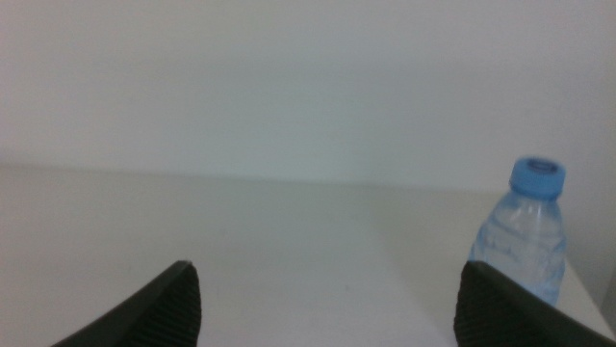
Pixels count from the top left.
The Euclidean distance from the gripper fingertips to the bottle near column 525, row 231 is 22.0 cm.
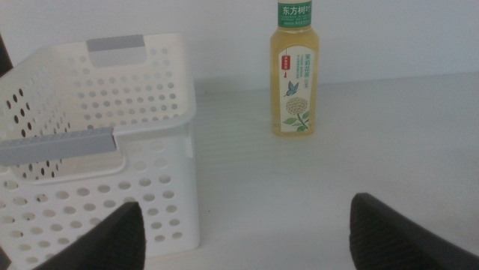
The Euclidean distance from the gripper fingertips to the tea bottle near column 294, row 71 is 32.6 cm.
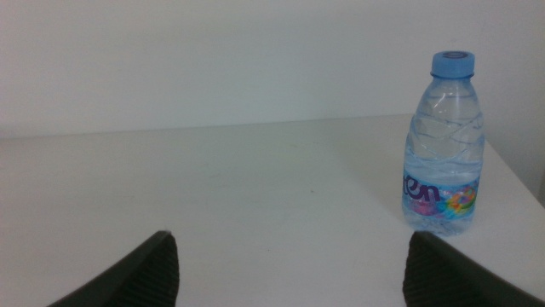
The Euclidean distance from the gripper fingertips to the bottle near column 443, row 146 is 24.4 cm.
